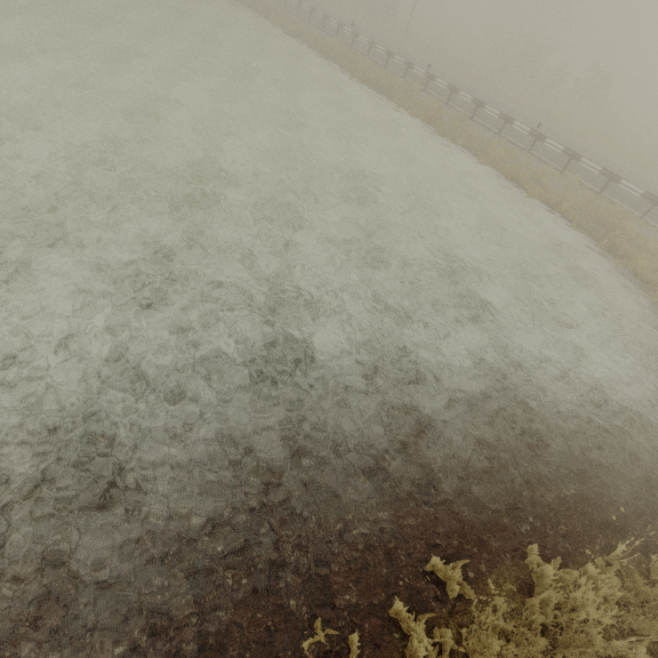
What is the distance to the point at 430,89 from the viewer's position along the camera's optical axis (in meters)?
22.6

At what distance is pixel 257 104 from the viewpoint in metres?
15.8

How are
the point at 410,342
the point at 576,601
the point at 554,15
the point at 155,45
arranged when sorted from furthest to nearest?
the point at 554,15 → the point at 155,45 → the point at 410,342 → the point at 576,601

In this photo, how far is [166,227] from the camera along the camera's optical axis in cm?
838

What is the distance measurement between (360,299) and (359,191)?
5677mm

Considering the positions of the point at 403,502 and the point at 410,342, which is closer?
the point at 403,502

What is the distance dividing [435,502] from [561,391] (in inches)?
165

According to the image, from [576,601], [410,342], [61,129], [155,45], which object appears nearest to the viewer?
[576,601]

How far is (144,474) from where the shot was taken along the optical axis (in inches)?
178

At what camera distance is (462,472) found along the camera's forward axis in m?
5.54

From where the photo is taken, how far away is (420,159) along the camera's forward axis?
16.0 metres

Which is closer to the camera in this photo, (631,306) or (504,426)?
(504,426)

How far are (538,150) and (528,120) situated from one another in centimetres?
594

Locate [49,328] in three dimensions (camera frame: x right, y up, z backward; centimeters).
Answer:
(-441, 0, -581)

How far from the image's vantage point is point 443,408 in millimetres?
6374

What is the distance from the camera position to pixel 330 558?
4.30 metres

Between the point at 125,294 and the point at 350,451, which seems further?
the point at 125,294

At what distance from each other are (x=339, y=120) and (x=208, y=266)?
41.5 ft

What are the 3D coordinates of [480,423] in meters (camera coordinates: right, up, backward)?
(2.65, -1.66, -6.32)

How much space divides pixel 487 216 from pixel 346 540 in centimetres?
1229

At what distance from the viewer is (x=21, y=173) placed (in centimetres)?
868

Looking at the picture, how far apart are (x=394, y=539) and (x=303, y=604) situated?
1363mm
